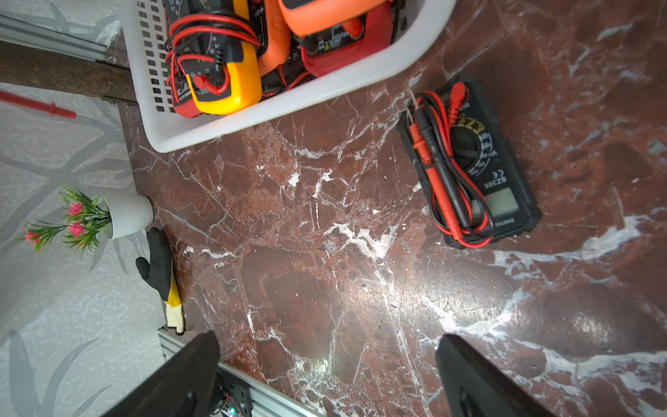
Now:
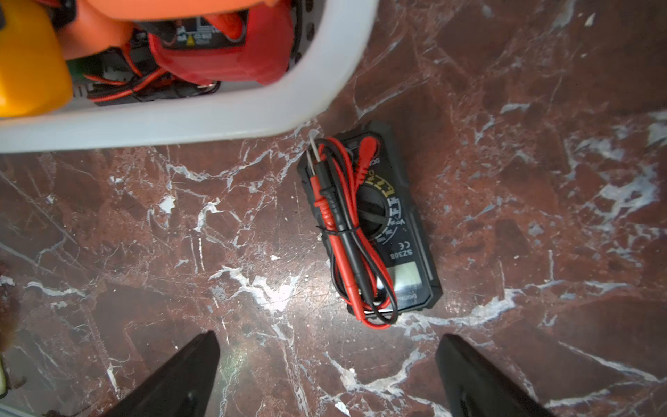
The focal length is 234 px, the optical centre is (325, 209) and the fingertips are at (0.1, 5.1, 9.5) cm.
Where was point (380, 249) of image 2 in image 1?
[475, 179]
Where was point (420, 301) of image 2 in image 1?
[518, 224]
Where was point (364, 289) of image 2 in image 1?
[461, 213]
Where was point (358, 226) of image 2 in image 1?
[452, 156]
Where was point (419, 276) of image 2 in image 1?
[515, 201]
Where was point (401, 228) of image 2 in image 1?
[493, 158]
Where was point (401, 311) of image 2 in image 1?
[499, 236]
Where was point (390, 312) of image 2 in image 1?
[487, 231]
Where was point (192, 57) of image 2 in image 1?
[327, 57]
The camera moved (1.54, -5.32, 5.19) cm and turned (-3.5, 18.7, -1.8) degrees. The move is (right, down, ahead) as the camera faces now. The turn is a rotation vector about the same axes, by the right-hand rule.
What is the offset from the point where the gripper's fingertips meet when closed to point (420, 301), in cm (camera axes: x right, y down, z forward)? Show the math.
Match in image 1: (518, 224)
Lens distortion: small
With the camera's turn undone = (518, 224) rotated by (3.5, -18.7, 1.8) degrees = (413, 212)
Parallax in y = 212 - 301 = -89 px
Pixels from centre = 212 - 209 = 3 px
Depth = (focal length * move down - pixels from centre * move ahead) / parallax = (234 * (-5.32) - 3 * 5.19) / (-89) = (-1244.88 - 15.57) / (-89) = -1260.45 / (-89) = 14.2 cm
Right of the camera ≈ 5.7 cm
Down from the camera ≈ 5.2 cm
From the fingertips = (right, down, depth) - fingertips = (5.7, 5.2, 14.2) - (0.1, 5.1, 9.5) = (5.6, 0.1, 4.7) cm
Would the fingertips close on that exact spot? no
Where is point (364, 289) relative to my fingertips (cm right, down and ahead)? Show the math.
Match in image 1: (461, 213)
Lens distortion: small
With the camera's turn undone = (461, 213) rotated by (3.5, -18.7, 1.8) degrees = (373, 202)
Parallax in y = 202 - 289 = -87 px
Pixels from centre = 202 - 209 = -7 px
Depth = (focal length * move down - pixels from centre * move ahead) / parallax = (234 * (-5.32) - (-7) * 5.19) / (-87) = (-1244.88 - (-36.33)) / (-87) = -1208.55 / (-87) = 13.9 cm
Right of the camera ≈ 2.3 cm
Down from the camera ≈ 4.4 cm
From the fingertips = (right, down, depth) - fingertips = (2.3, 4.4, 13.9) - (0.1, 5.1, 9.5) = (2.2, -0.7, 4.4) cm
Would the fingertips close on that exact spot? no
